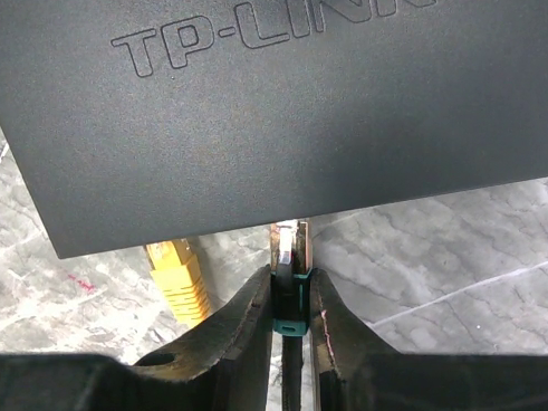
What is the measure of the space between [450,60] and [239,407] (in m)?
0.086

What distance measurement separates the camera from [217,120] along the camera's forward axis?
114 millimetres

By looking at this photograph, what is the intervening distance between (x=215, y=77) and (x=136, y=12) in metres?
0.024

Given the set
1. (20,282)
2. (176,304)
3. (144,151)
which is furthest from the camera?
(20,282)

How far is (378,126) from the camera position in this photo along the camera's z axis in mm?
107

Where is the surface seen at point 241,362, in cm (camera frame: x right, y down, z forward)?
(-0.6, 2.8, 7.7)

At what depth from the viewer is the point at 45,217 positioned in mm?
134

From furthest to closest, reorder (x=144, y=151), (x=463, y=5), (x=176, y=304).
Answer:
(x=176, y=304) > (x=144, y=151) > (x=463, y=5)

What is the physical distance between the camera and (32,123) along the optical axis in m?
0.125

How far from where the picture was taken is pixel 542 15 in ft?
0.303

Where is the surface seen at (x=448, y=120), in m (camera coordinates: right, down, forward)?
(0.042, -0.020, 0.103)

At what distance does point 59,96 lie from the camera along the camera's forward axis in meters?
0.121

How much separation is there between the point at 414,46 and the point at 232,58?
43 mm

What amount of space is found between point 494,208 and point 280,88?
0.250ft

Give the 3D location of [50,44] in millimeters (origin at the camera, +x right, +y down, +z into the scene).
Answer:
(-56, -41, 116)

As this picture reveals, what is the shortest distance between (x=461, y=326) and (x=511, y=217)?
0.042 meters

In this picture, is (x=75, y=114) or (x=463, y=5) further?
(x=75, y=114)

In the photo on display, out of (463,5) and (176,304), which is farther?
(176,304)

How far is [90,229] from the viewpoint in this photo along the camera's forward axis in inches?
5.19

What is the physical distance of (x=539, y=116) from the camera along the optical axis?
98 mm

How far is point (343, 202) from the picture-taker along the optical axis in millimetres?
114

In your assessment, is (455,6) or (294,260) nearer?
(455,6)
